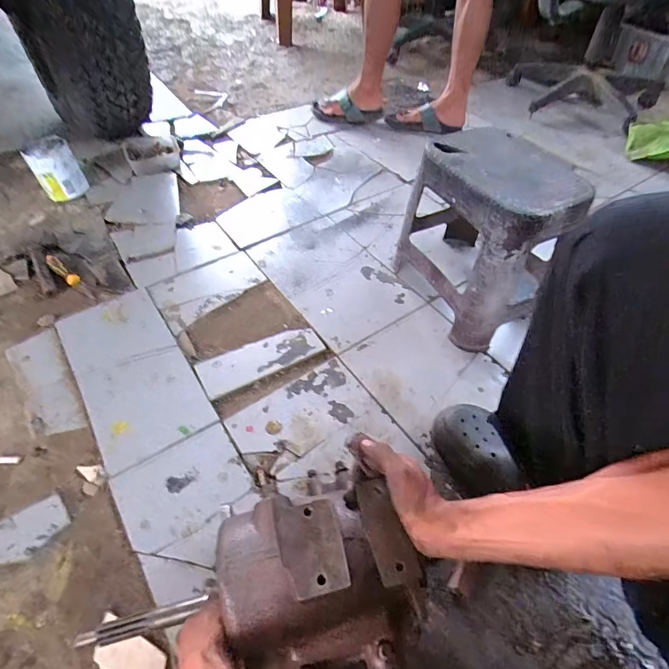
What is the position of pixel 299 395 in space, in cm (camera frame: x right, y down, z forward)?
(-6.5, 11.3, 76.9)

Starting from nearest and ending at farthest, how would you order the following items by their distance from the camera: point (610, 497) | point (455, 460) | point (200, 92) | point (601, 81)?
point (610, 497), point (455, 460), point (601, 81), point (200, 92)

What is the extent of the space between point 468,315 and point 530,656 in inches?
20.29

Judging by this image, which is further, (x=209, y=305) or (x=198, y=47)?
(x=198, y=47)

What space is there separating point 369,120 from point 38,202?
104.0 centimetres

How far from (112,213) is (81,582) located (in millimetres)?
849

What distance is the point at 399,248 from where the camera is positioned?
922 mm

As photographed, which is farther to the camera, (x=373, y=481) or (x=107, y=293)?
(x=107, y=293)

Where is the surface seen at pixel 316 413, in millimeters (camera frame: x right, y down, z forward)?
(-33, 141, 746)

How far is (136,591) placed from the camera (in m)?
0.569

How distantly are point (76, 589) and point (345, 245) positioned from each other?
83.3 centimetres

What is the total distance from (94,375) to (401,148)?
1.084 metres

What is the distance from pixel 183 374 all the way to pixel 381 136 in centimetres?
103.6

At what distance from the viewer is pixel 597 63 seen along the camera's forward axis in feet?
4.662

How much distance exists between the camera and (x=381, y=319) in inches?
34.79

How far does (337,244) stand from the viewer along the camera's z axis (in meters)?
1.033

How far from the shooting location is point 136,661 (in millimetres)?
515

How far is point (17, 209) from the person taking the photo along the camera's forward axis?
1.098 metres

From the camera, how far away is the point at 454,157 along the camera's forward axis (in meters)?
0.767

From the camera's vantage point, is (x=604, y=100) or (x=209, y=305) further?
(x=604, y=100)

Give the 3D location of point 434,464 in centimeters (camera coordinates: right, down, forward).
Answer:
(16.5, 21.5, 68.8)

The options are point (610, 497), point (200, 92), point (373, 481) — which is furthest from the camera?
point (200, 92)

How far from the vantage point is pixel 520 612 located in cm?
56.4
